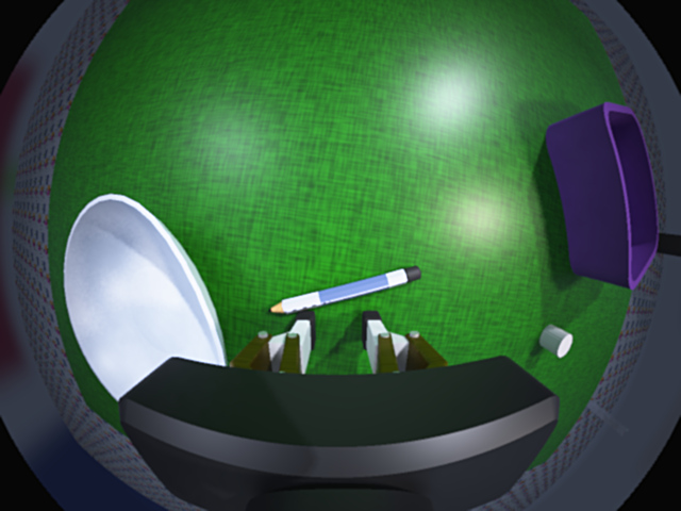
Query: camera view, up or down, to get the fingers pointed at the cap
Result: Down.
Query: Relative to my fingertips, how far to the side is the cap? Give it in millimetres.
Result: Right: 197 mm.
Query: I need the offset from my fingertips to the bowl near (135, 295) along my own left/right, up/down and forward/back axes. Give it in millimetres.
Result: Left: 177 mm, up: 12 mm and back: 0 mm.
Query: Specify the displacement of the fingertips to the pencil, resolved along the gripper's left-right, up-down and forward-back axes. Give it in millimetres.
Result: Right: 6 mm, up: 25 mm and back: 5 mm.
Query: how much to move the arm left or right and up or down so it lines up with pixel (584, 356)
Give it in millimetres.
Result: Right: 327 mm and down: 89 mm.
